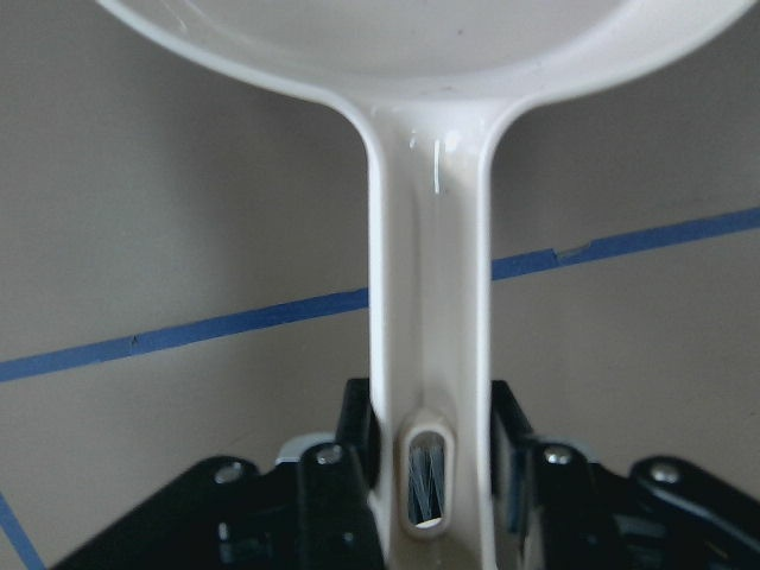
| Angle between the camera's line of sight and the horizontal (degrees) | 73 |
